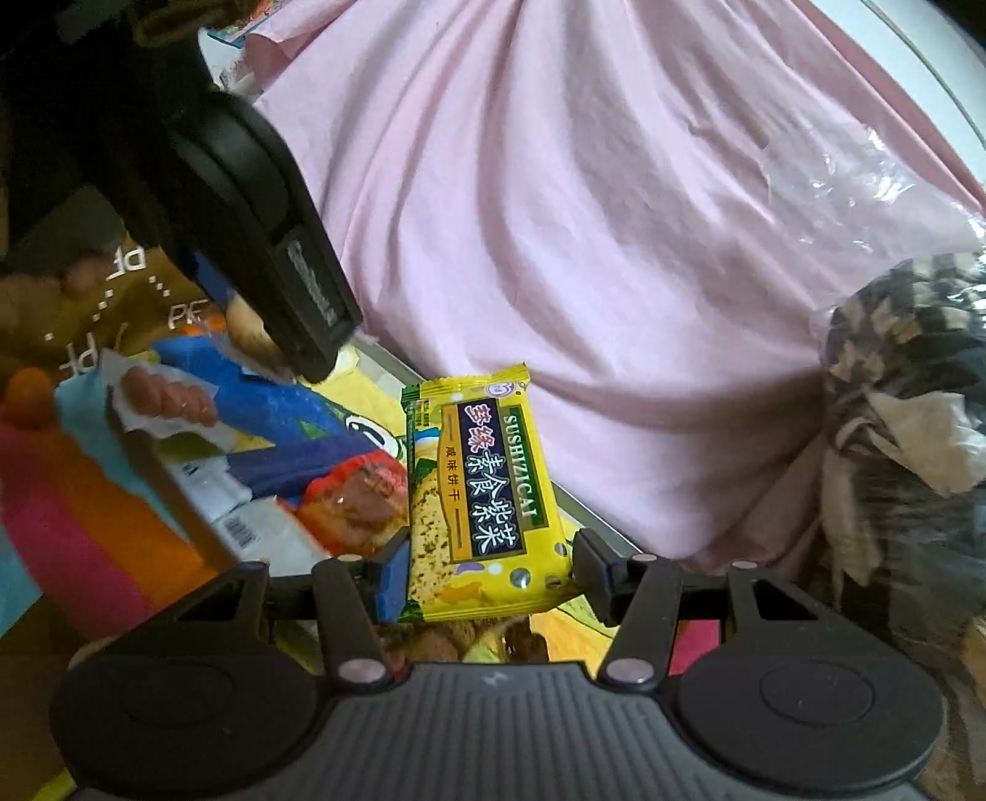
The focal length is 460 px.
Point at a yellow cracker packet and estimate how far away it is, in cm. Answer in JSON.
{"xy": [491, 552], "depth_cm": 12.6}
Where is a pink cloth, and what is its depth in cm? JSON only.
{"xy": [535, 182], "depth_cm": 41.4}
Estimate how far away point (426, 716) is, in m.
0.047
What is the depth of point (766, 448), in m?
0.453
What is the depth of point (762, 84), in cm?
36.3
